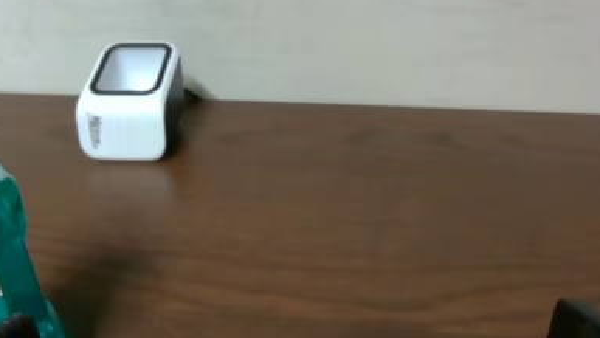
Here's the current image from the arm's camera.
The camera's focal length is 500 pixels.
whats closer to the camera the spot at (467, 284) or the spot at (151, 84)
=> The spot at (467, 284).
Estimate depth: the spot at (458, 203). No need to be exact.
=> 43 cm.
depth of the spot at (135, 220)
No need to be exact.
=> 41 cm.
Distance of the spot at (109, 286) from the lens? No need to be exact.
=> 34 cm.
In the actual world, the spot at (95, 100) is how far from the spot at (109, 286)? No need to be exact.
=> 20 cm.
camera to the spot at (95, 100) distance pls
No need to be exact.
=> 47 cm.
